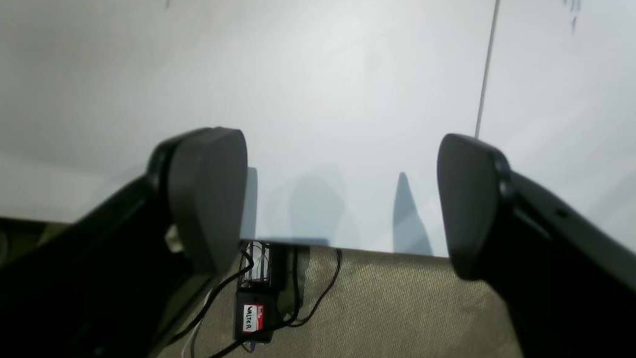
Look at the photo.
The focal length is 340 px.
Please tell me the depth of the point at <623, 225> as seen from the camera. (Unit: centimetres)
About 15.1 cm

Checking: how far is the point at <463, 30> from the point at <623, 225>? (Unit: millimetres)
About 120 mm

